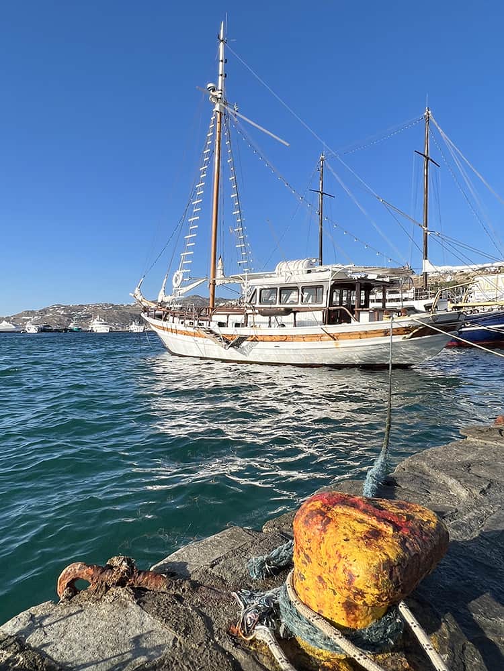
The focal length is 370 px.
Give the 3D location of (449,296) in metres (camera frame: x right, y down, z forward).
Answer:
(17.26, -3.43, 32.53)

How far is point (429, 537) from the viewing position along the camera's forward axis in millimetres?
1935

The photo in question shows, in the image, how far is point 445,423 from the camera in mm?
8633

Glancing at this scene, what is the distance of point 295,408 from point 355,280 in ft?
32.6

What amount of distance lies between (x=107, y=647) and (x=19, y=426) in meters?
8.49

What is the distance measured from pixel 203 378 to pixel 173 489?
10554 millimetres

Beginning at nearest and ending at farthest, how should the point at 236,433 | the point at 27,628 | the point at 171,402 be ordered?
the point at 27,628
the point at 236,433
the point at 171,402

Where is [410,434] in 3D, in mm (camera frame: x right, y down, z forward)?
(3317, 2069, 7785)

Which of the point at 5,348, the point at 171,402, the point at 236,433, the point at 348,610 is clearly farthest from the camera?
the point at 5,348

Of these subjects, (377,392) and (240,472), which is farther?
(377,392)

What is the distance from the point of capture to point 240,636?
2100 mm

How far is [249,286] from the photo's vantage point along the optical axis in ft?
71.6

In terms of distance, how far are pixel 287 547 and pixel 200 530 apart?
1940mm

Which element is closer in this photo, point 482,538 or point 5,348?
point 482,538

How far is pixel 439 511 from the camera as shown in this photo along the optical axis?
142 inches

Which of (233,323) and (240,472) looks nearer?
(240,472)

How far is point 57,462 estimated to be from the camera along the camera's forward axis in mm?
6551

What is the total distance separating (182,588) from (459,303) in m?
30.7

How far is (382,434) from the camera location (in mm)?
7789

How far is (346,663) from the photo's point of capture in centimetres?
190

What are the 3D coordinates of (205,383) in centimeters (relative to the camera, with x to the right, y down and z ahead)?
(-181, 189, 1466)

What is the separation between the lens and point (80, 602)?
7.73ft

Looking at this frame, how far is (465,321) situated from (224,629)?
14.6m
